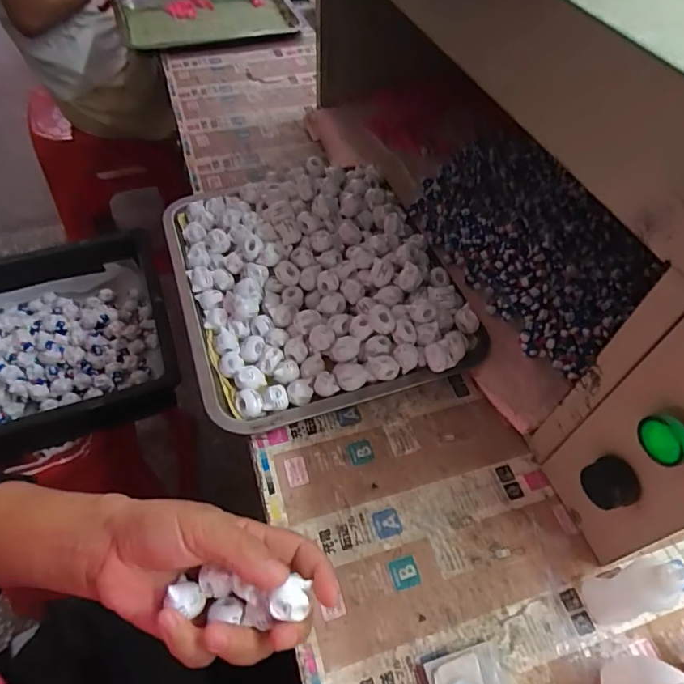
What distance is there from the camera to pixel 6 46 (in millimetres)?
2169

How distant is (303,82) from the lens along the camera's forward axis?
0.90m

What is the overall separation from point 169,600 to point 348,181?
0.45m

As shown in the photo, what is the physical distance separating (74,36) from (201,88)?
22.59 inches

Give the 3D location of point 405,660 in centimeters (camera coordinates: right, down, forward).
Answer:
(4.1, 20.8, 32.2)

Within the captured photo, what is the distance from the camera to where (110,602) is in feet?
0.91

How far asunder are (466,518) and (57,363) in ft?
2.06

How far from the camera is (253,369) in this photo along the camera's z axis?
1.404 ft

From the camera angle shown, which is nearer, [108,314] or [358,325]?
[358,325]

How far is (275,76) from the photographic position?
93.1 centimetres

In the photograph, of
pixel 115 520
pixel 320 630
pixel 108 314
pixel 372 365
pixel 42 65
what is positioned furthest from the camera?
pixel 42 65

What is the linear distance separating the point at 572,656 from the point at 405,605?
0.371 feet

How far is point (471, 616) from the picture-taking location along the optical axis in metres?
0.34

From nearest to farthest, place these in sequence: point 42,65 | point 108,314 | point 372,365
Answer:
point 372,365, point 108,314, point 42,65

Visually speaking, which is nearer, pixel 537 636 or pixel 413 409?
pixel 537 636

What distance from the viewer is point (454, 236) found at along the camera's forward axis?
551mm

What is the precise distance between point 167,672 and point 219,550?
0.756ft

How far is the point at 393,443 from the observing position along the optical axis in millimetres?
410

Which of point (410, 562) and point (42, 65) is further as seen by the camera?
point (42, 65)

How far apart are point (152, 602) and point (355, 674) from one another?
13.8cm

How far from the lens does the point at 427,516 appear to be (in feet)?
1.23

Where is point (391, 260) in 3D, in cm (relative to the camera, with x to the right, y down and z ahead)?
(4.9, -8.1, 48.7)

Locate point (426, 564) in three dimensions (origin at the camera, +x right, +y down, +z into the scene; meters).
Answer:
(0.061, 0.161, 0.357)
